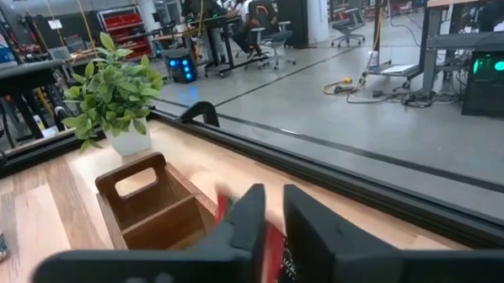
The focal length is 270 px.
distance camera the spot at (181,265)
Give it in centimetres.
3.5 centimetres
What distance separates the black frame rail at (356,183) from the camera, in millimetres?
270 millimetres
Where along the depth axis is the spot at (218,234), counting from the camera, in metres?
0.065 metres
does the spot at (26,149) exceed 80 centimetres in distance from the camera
no
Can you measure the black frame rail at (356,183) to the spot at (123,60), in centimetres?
37.1 centimetres
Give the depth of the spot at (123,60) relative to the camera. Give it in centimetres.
41.5 centimetres
